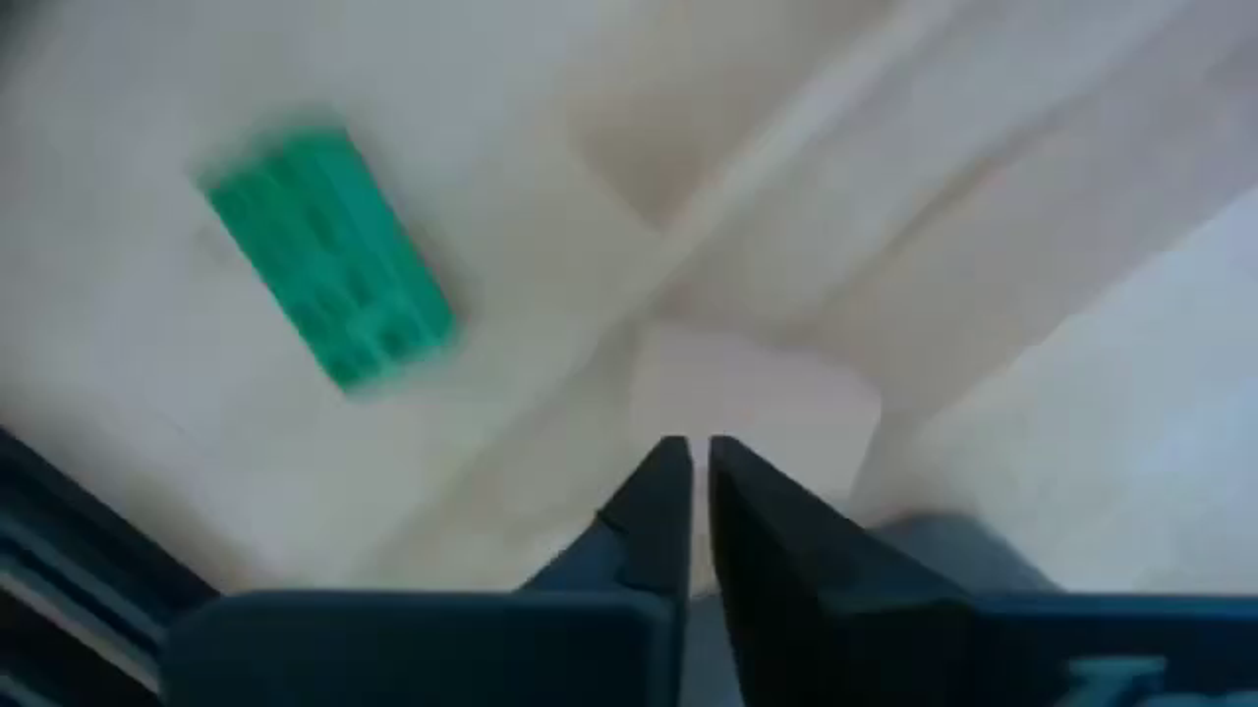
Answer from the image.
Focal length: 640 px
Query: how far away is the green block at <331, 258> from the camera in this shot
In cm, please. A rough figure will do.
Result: 18 centimetres.
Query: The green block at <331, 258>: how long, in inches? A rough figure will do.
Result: Looks like 3 inches.
